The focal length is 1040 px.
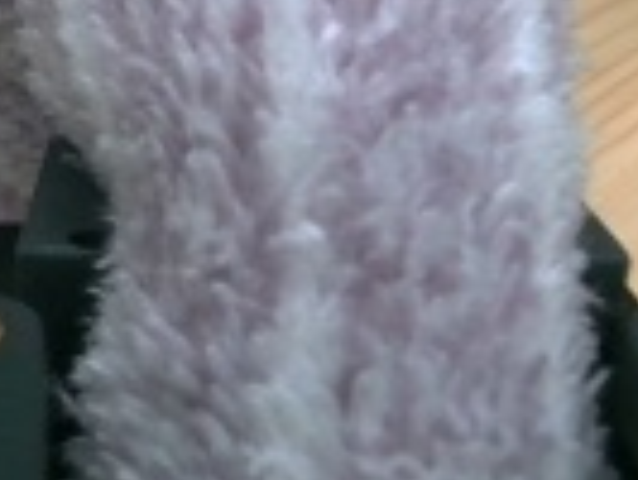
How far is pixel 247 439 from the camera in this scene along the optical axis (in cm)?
6.7

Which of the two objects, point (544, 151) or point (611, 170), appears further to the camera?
point (611, 170)

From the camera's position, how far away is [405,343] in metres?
0.069

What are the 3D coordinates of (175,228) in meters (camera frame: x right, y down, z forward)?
(-0.010, -0.001, 0.072)

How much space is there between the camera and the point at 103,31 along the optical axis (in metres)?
0.076

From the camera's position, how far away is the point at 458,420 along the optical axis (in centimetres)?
6.9

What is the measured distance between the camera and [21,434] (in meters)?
0.064

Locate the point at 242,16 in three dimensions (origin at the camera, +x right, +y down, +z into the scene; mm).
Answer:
(-5, -15, 71)

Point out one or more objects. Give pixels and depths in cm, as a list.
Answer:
- sock (285, 16): 7.1 cm

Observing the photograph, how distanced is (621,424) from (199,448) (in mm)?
29

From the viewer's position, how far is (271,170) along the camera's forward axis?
2.74 inches

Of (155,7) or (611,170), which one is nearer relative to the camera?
(155,7)

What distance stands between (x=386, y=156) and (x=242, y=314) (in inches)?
0.56

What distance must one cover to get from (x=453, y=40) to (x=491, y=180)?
0.010 metres

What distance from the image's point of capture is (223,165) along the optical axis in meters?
0.071

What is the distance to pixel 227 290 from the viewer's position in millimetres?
69

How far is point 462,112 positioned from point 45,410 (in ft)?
0.112
